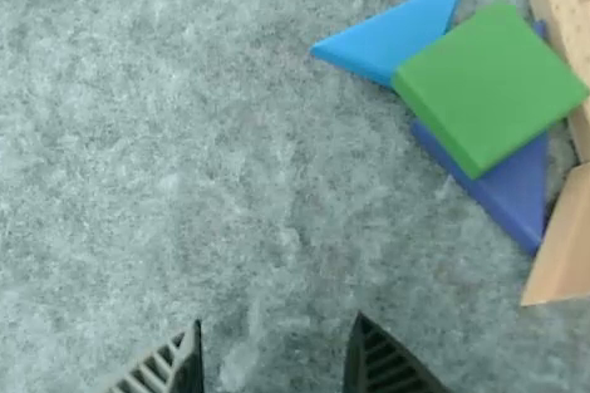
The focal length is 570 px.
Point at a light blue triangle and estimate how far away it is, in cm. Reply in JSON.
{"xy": [369, 49], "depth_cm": 15.4}
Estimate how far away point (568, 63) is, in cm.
15.4
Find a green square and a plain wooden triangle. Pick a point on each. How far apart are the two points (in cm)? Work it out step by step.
Green square: at (486, 87), depth ≈ 14.4 cm
Plain wooden triangle: at (579, 263), depth ≈ 13.7 cm
Offset in the image plane ≈ 4.9 cm
Depth offset = 14.4 − 13.7 = 0.7 cm
Total distance = √(offset in the image plane² + depth offset²) = √(4.9² + 0.7²) = 4.9 cm
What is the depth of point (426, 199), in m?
0.154
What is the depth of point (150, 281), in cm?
15.3
